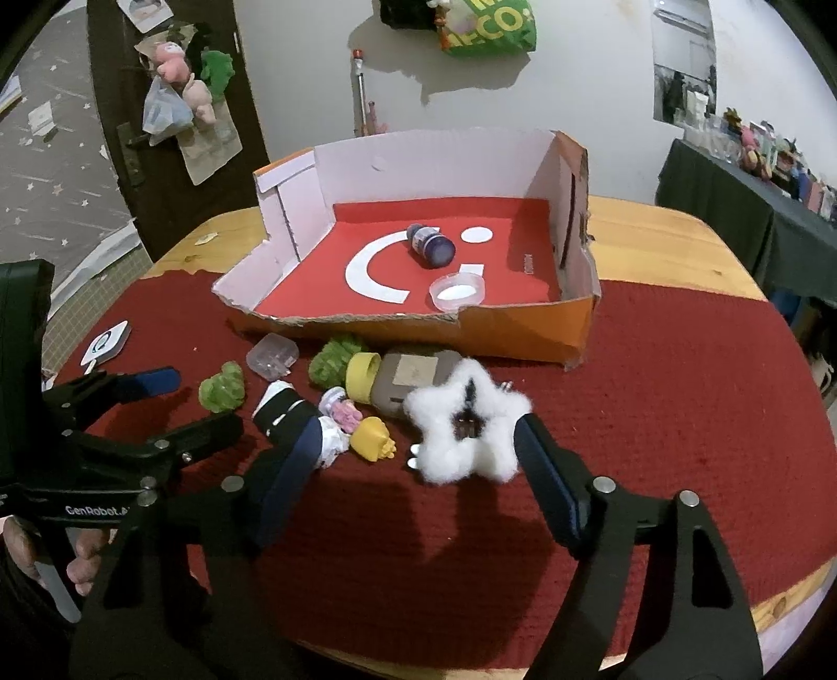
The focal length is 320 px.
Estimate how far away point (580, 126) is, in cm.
89.7
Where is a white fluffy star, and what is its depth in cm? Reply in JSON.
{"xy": [466, 427], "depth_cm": 15.8}
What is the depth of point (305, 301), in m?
0.27
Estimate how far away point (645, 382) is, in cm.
16.8
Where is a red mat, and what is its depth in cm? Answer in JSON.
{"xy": [654, 393], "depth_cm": 16.1}
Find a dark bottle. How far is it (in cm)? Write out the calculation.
Location: (430, 246)
Edge pixels: (417, 256), (442, 233)
Size in the image = √((442 − 417)² + (256 − 233)²) = 34 px
Real size ≈ 2.9 cm
Depth = focal length × real size ÷ size in the image = 320 × 2.9 ÷ 34 = 27.3 cm
